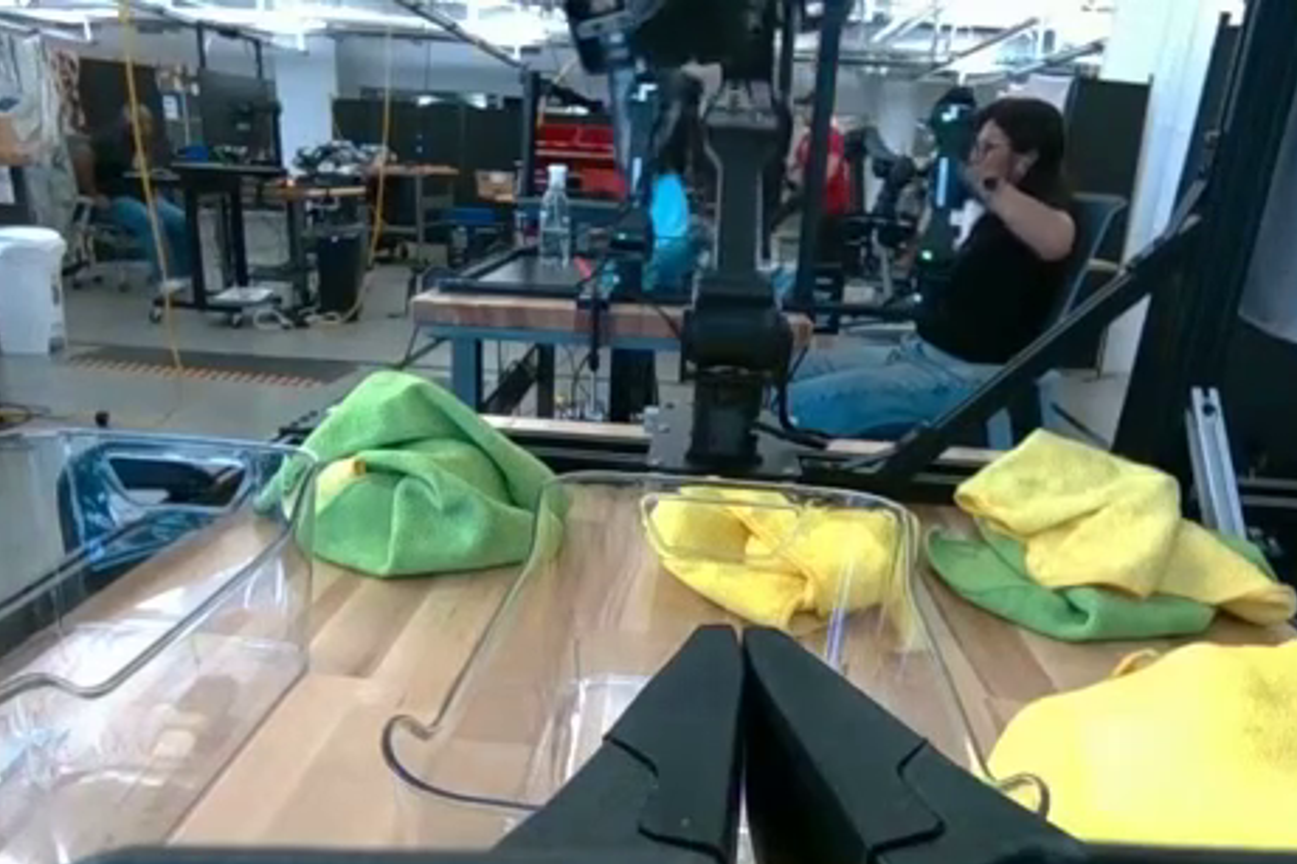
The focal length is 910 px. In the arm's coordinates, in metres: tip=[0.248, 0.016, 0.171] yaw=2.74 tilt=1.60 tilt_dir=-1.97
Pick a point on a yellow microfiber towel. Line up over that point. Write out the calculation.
Yellow microfiber towel: at (1236, 747)
Spot straight below the gripper: below the image
Gap right in the image ≈ 0.187 m
Gap up in the image ≈ 0.166 m
Image right, in the arm's axes = (cos(yaw), sin(yaw)) = (cos(2.74), sin(2.74)) = (-0.920, 0.391)
Image up, in the arm's axes = (-sin(yaw), cos(yaw)) = (-0.391, -0.920)
Move = gap right × image right + gap up × image up = 0.187 × (-0.920, 0.391) + 0.166 × (-0.391, -0.920) = (-0.237, -0.080) m
New position = tip + move = (0.248, 0.016) + (-0.237, -0.080) = (0.011, -0.064) m
Distance to move = √((-0.237)² + (-0.080)²) = 0.250 m
Lined up to begin with (within 0.02 m)? 0.250 ≥ 0.02, so no
